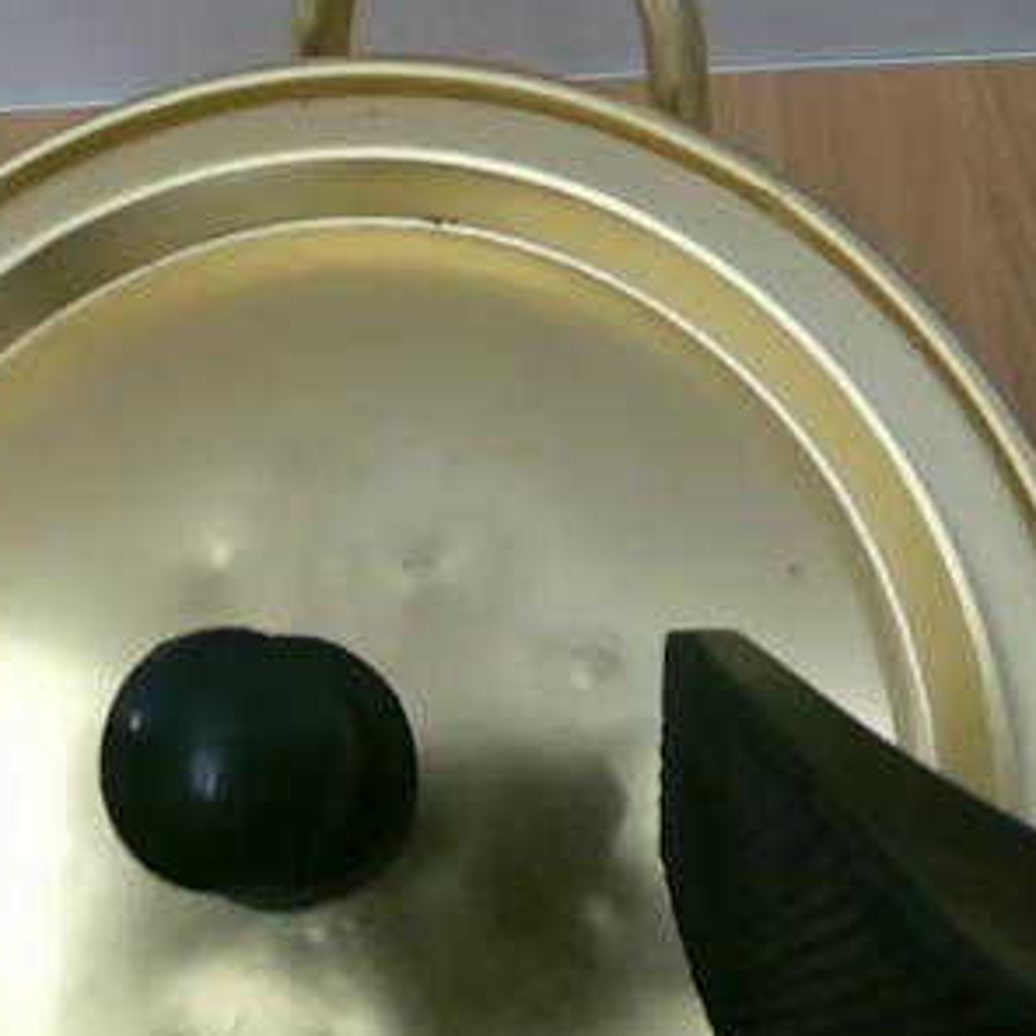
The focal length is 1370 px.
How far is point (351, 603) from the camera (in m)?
0.15
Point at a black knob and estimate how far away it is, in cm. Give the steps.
Position in the image: (257, 761)
Edge pixels: (239, 900), (279, 633)
Size in the image = sqrt((279 - 239)^2 + (900 - 633)^2) = 270 px
Actual size: about 2.4 cm
Distance = focal length * actual size / size in the image = 1370 * 2.4 / 270 = 12.2 cm
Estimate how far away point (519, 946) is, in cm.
13.7
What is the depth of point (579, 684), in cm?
14.5
